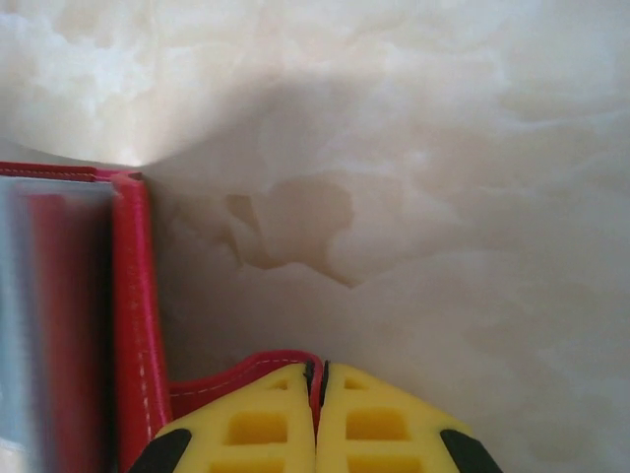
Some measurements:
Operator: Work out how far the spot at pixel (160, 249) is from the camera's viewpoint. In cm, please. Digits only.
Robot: 12.7
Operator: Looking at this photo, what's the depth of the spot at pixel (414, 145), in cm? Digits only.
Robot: 9.2
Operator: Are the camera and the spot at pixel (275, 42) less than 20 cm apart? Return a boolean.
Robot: True
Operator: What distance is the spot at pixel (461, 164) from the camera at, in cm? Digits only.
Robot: 8.8
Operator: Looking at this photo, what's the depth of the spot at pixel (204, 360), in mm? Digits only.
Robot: 121
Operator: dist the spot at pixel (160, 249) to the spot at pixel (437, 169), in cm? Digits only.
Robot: 8.9
